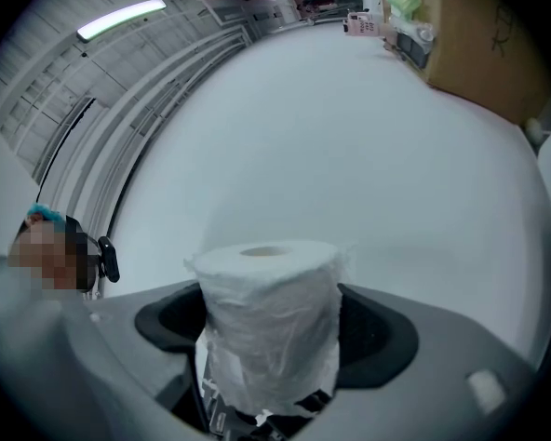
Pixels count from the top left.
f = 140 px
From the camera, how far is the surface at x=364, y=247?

About 0.214 m from the camera.

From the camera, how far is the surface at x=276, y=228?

About 0.283 m from the camera.

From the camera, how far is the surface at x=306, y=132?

About 0.331 m from the camera.

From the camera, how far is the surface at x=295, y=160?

About 0.316 m from the camera.

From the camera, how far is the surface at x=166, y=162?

About 0.654 m from the camera.

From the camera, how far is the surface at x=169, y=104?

About 1.038 m from the camera.

